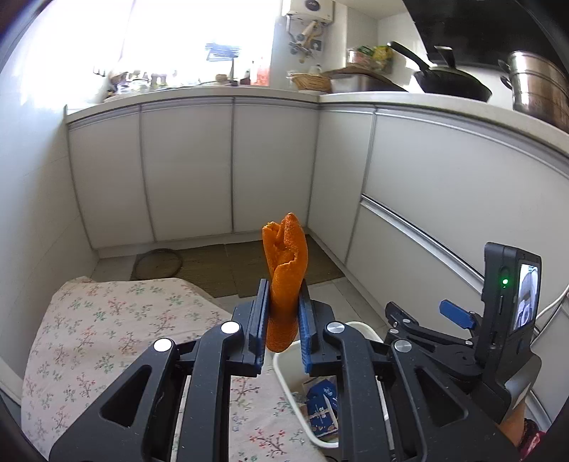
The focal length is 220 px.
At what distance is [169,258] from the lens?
96.8 cm

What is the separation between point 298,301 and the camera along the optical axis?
9.8 cm

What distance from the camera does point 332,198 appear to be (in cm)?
92.9

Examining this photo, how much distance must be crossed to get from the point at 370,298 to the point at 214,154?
870 mm

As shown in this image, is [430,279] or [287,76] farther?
[287,76]

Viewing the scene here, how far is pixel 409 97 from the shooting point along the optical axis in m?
0.434

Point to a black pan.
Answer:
(452, 84)

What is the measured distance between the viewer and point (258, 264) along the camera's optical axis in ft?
3.283

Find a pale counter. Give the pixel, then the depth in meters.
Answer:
(409, 101), 0.440 meters

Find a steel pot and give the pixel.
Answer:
[537,89]

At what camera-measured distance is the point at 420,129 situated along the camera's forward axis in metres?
0.456

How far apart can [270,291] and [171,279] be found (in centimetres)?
49.1

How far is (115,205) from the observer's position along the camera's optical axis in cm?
78.1

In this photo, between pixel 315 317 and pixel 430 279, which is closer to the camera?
pixel 315 317

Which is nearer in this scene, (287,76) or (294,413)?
(294,413)

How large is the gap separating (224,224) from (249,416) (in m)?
0.886

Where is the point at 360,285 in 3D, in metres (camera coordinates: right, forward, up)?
(0.318, 0.850, -0.220)

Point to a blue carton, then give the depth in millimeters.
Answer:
(322, 402), 387 millimeters

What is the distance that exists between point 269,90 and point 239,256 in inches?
30.70

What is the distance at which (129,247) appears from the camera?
0.918 meters

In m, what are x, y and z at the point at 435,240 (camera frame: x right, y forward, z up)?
(0.392, 0.470, -0.020)
